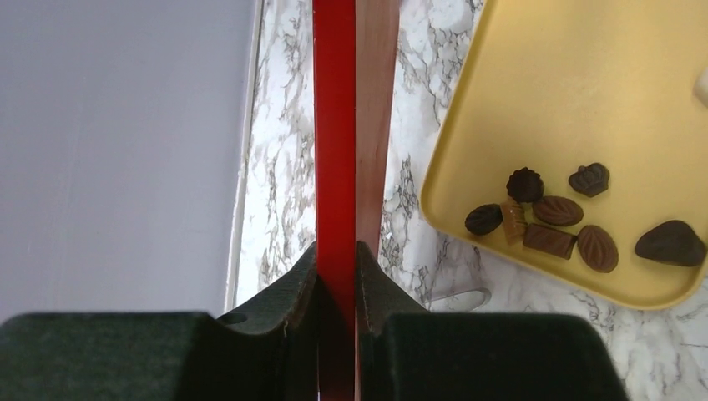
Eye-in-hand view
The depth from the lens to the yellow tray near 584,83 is 29.4 cm.
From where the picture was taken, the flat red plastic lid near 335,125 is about 10.1 cm away.
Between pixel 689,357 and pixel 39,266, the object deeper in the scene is pixel 39,266.
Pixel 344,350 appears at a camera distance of 10.8 cm.
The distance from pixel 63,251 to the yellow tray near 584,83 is 61.3 cm.
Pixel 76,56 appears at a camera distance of 48.3 cm.
